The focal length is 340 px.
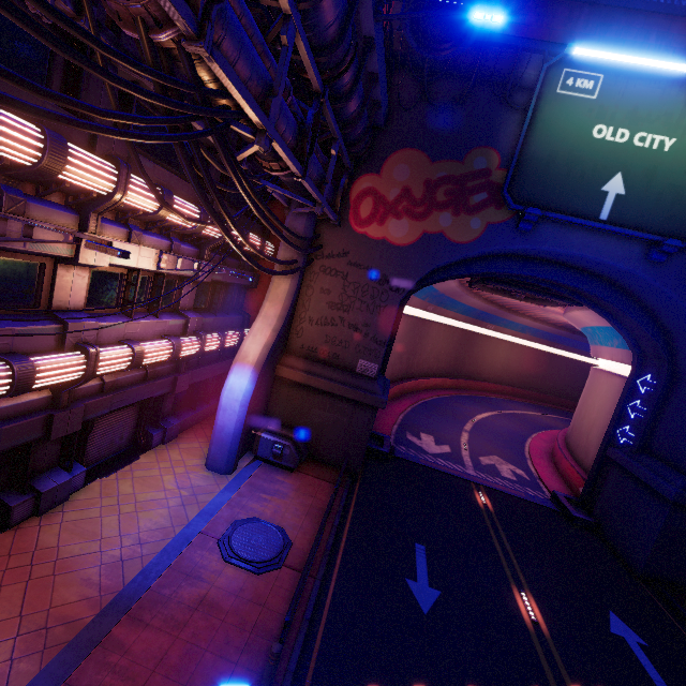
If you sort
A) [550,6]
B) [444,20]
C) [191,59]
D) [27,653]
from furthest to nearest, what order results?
[550,6]
[444,20]
[27,653]
[191,59]

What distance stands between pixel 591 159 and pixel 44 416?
19.6m

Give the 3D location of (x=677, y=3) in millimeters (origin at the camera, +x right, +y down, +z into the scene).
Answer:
(13702, -13878, 14031)

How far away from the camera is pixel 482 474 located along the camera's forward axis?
2047 cm

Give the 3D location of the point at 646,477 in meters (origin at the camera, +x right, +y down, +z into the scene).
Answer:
(13.32, 5.90, 15.04)

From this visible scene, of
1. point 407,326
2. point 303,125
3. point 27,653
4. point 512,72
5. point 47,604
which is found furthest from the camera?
point 407,326

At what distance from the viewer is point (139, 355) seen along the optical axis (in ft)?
34.5

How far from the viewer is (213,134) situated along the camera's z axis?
21.1 ft

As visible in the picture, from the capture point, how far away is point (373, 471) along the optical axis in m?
17.2

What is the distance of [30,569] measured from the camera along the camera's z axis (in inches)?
310

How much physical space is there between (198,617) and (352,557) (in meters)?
4.93

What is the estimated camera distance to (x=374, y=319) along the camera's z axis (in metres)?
15.6

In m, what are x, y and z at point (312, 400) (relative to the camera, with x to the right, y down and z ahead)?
(-1.43, 2.68, 16.02)

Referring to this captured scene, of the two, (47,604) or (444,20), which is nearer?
(47,604)

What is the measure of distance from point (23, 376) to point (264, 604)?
25.1 ft

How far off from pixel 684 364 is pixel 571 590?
36.1 feet

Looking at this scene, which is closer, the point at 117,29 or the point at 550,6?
the point at 117,29

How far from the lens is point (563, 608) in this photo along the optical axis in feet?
37.7

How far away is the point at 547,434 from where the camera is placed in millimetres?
33531

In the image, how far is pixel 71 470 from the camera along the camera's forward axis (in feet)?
33.6

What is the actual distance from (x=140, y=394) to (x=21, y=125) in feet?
27.4

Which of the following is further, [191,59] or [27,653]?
[27,653]

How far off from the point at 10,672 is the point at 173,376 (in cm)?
883
